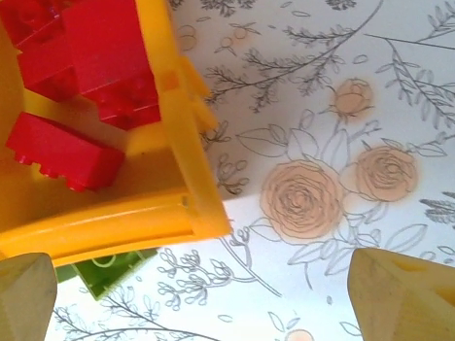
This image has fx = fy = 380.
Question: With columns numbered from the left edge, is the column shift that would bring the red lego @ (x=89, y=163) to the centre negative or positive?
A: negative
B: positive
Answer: B

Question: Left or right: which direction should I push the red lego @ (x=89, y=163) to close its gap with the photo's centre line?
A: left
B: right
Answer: B

